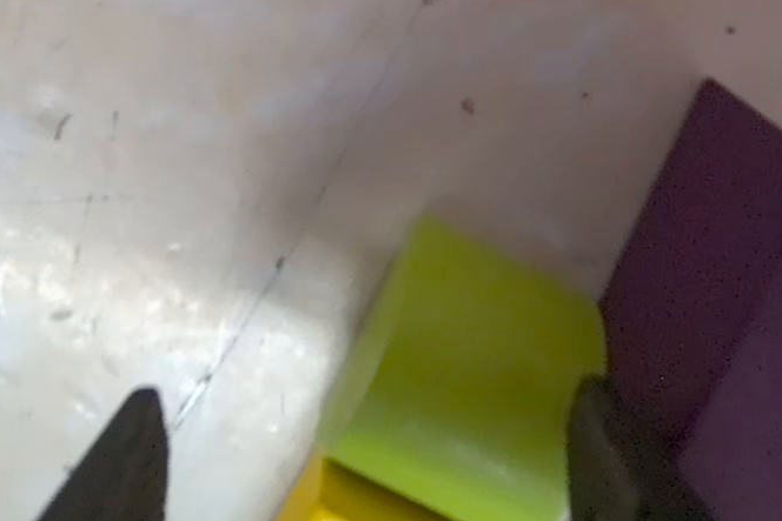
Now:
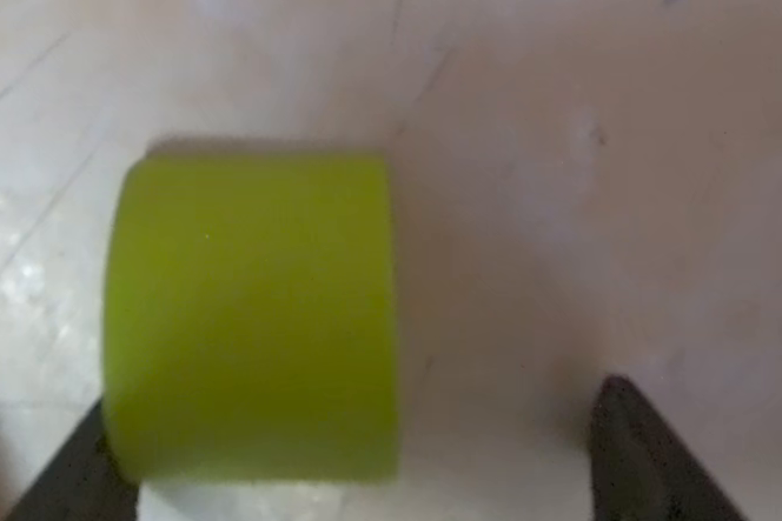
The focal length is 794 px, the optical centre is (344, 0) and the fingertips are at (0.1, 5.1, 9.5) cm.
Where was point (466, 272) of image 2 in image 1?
[125, 30]
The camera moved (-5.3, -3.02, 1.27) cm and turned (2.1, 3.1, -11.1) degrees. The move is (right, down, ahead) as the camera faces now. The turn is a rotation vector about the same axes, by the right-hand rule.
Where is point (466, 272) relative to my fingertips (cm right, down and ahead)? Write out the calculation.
In image 1: (125, 30)
Lens distortion: small
Without the rotation = (125, 30) rotated by (-2.1, -3.1, 11.1) degrees = (73, 12)
Parallax in x = 73 − 466 = -393 px
Pixels from centre = 73 − 344 = -271 px
Depth = (focal length × move right − pixels from centre × move ahead) ÷ parallax = (794 × (-5.3) − (-271) × 1.27) ÷ (-393) = (-4208.2 − (-344.17)) ÷ (-393) = -3864.03 ÷ (-393) = 9.8 cm
Right of the camera ≈ 1.5 cm
Down from the camera ≈ 3.2 cm
Offset = (right, down, depth) − fingertips = (1.5, 3.2, 9.8) − (0.1, 5.1, 9.5) = (1.4, -1.9, 0.3) cm
If I closed now, would that point be between the fingertips? maybe
